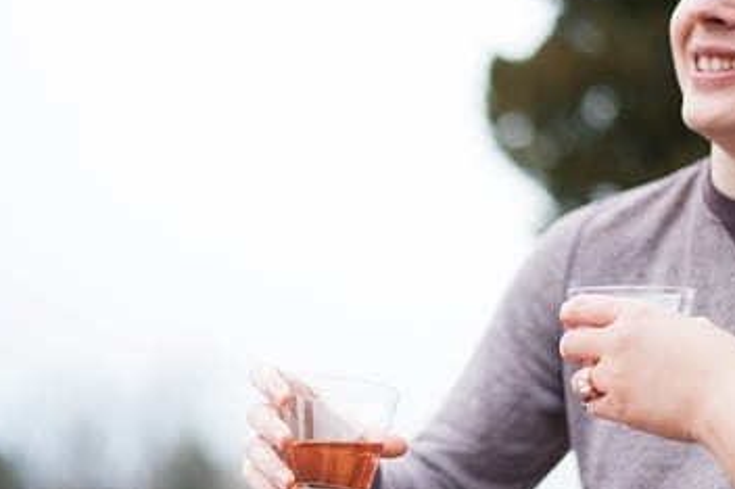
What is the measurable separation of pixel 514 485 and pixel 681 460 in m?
0.40

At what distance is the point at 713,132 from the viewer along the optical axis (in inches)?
85.4

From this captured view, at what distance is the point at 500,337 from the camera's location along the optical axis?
242cm

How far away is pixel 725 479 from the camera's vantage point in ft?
6.63

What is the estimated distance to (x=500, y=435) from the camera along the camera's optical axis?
2377mm

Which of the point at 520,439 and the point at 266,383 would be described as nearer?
the point at 266,383

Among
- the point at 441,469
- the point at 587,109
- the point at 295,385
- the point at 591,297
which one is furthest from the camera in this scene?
the point at 587,109

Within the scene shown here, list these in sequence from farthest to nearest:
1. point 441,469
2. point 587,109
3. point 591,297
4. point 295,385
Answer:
point 587,109 → point 441,469 → point 295,385 → point 591,297

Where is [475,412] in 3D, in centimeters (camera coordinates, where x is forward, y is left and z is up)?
(239, -19, -30)

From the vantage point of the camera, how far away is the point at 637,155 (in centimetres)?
1049

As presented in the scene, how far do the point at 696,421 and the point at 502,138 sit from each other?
9475 mm

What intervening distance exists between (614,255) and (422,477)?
19.9 inches

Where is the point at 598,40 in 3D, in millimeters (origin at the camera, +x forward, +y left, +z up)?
(10553, -1766, 1555)

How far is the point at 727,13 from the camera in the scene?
2.17 m

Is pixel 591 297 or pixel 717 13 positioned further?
pixel 717 13

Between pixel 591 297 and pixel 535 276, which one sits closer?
pixel 591 297

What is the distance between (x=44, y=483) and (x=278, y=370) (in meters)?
14.1

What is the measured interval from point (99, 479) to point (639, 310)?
14.9 metres

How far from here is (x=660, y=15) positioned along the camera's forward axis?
10613 millimetres

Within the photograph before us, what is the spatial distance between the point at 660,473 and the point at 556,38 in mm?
8835

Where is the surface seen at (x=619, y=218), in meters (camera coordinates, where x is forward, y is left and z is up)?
(2.40, -0.44, 0.05)

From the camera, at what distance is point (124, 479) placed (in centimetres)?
1575

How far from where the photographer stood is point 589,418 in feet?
7.49
